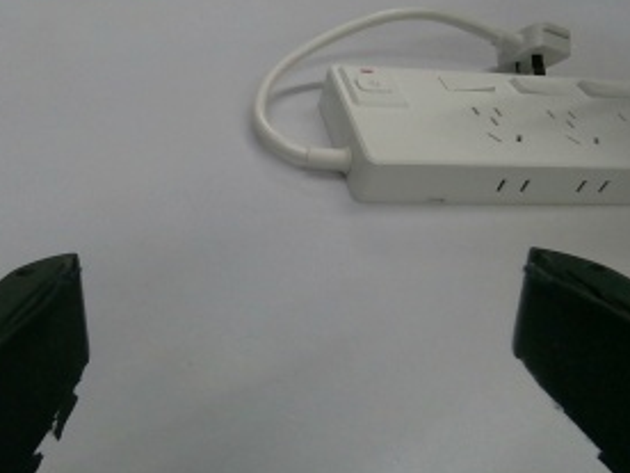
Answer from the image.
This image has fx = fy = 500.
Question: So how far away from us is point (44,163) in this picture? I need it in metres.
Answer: 0.209 metres.

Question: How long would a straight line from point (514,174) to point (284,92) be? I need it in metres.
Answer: 0.132 metres.

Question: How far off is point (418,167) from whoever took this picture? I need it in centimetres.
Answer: 22.8 centimetres.

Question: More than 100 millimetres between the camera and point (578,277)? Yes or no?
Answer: No.

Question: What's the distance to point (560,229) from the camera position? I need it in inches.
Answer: 10.0 inches.

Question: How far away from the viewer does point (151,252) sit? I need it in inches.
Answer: 7.4 inches.

